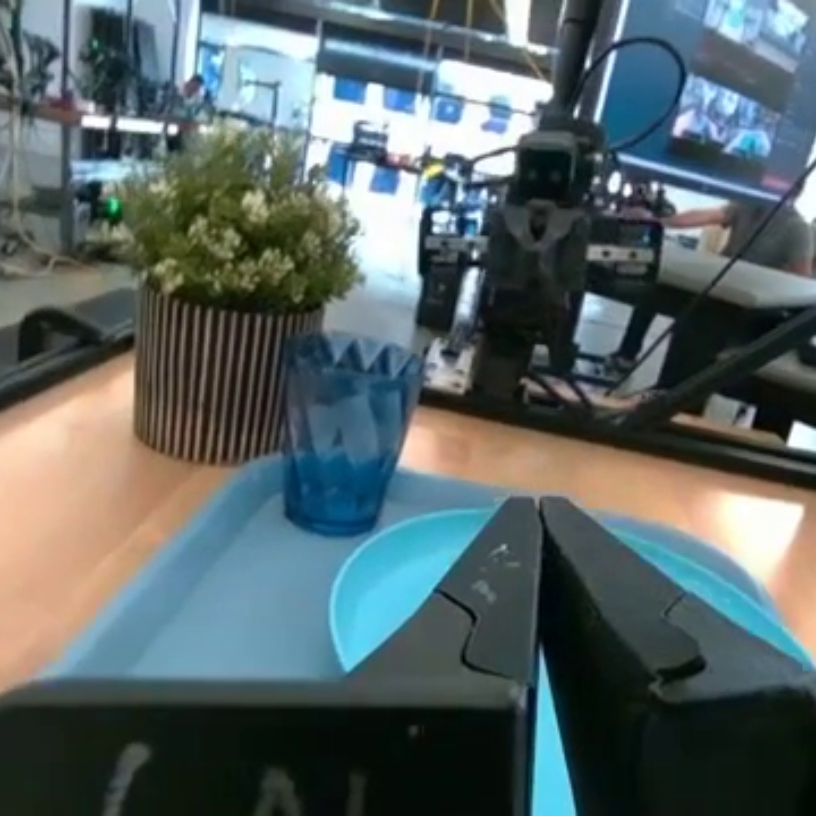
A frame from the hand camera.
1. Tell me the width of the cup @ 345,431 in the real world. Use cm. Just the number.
7.3
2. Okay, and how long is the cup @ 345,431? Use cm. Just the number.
13.2
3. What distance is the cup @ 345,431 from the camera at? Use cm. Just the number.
44.6
